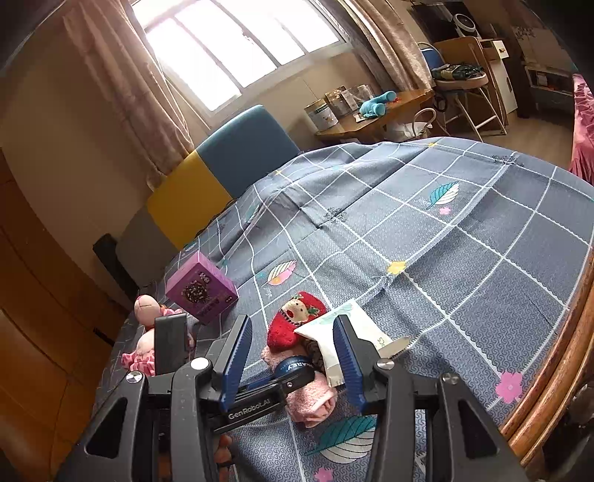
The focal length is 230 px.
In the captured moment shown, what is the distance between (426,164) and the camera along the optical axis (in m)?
0.38

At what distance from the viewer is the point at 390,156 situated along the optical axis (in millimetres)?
475

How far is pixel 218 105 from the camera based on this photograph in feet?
3.53

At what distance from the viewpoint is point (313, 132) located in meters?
1.19

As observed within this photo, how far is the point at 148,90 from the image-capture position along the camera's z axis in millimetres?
707

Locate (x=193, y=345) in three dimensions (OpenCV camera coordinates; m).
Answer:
(-0.200, 0.175, 0.408)

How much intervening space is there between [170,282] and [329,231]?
13.23 inches

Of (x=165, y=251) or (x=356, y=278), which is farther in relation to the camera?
(x=165, y=251)

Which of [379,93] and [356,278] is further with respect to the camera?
[379,93]

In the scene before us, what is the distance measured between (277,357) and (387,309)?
5.45 inches

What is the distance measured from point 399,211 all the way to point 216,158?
2.804 ft

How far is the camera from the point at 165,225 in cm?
98.5

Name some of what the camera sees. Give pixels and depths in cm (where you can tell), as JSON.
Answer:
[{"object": "red sock", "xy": [293, 323]}, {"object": "pink doll", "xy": [145, 334]}, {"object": "packet", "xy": [367, 327], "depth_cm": 22.1}]

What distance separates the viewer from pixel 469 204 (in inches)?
10.12

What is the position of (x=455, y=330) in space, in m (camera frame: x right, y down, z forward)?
(0.160, 0.070, 0.173)

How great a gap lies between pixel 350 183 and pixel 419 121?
672 mm

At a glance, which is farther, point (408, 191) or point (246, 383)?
point (408, 191)

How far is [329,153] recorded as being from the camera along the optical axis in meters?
0.68
